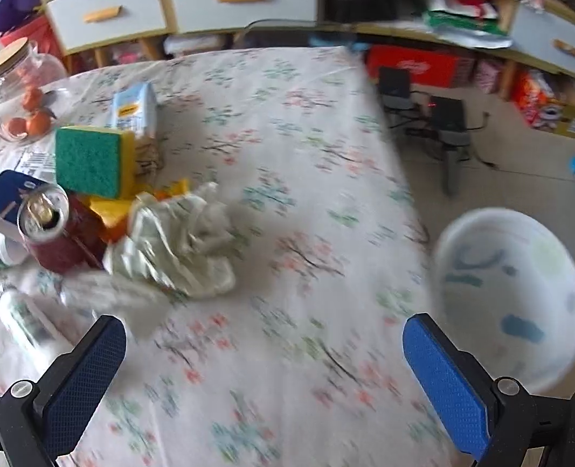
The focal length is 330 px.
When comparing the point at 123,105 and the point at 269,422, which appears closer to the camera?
the point at 269,422

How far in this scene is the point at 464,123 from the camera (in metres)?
0.647

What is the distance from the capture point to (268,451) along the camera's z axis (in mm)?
184

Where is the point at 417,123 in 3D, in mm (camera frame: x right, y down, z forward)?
(312, -257, 719)

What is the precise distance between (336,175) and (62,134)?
0.263 metres

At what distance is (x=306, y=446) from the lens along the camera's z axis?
18.6 centimetres

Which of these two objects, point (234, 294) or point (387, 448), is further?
point (234, 294)

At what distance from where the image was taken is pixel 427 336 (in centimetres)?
9.5

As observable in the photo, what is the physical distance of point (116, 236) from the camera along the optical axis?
228 millimetres

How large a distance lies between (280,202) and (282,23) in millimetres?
520

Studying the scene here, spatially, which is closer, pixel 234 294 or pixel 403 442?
pixel 403 442

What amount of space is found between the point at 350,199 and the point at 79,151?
248 mm

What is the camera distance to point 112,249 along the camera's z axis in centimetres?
21.4

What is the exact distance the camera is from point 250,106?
35.9 centimetres

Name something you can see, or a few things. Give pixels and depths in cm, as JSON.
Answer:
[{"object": "white bin", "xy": [512, 291], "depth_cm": 35.3}, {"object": "crumpled paper", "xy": [184, 242], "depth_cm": 22.4}]

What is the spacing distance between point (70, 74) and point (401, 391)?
1.244m

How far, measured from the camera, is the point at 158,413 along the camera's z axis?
19.6 cm

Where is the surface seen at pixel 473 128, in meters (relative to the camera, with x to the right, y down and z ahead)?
(0.537, -0.293, 0.813)
